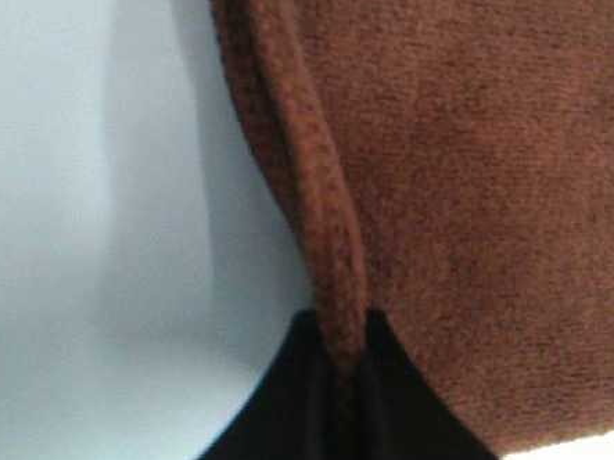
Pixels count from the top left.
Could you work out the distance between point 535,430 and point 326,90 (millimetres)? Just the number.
85
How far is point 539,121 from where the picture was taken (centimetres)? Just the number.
13.7
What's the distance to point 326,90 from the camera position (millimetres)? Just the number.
118
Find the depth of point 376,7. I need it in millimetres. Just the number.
120
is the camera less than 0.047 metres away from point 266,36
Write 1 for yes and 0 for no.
0
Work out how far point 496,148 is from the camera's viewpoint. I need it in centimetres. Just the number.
13.4
